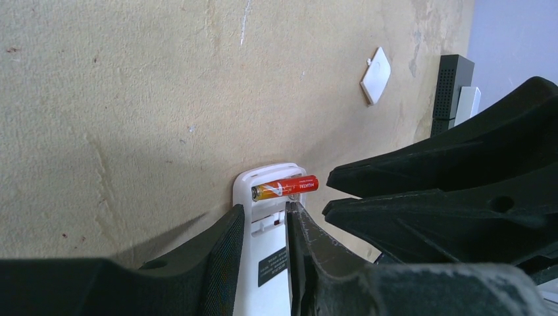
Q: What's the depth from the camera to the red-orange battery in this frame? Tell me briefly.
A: I'd say 16.6 centimetres.
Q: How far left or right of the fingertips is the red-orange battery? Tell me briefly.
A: Maybe 0.7 centimetres right.
